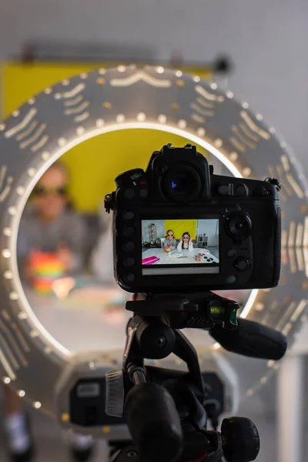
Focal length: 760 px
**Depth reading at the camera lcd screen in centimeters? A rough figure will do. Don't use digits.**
Sixty-five centimetres.

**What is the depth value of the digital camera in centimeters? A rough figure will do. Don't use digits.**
Sixty-four centimetres.

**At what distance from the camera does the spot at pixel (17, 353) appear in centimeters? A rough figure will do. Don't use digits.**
Seventy-eight centimetres.

